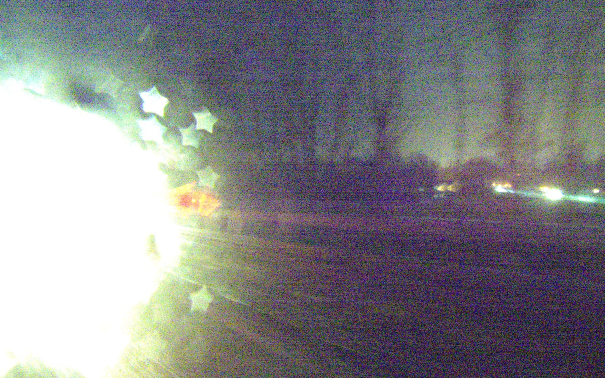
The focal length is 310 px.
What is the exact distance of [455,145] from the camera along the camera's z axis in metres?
16.9

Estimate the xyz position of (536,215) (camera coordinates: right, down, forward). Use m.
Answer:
(2.10, 0.24, 2.76)

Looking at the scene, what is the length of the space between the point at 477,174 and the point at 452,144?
8741 millimetres

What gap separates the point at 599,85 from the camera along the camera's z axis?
236 inches

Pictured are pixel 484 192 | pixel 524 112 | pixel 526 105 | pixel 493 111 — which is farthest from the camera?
pixel 484 192

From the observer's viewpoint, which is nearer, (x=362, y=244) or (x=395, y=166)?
(x=395, y=166)

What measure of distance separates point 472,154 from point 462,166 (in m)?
6.89

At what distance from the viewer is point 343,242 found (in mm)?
21483

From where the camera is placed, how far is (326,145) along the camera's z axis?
26095mm

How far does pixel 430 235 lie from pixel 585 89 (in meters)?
28.6

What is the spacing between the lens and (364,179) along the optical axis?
24.6 meters

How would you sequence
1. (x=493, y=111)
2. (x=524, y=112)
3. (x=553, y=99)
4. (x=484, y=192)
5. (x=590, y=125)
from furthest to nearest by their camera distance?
(x=484, y=192), (x=493, y=111), (x=524, y=112), (x=553, y=99), (x=590, y=125)

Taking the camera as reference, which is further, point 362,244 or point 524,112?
point 362,244

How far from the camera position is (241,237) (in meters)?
14.3

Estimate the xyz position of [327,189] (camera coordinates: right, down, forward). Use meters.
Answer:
(2.09, 0.09, 22.37)

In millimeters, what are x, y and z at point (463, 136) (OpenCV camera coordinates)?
(9029, -2695, 17088)

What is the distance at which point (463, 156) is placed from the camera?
55.1ft

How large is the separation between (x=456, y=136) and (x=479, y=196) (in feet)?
34.0

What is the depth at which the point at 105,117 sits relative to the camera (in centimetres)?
1681

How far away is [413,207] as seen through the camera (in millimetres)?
72439

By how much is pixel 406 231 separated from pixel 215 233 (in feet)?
75.7

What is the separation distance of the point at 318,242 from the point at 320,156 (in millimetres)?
9724

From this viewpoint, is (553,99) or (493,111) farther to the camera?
(493,111)
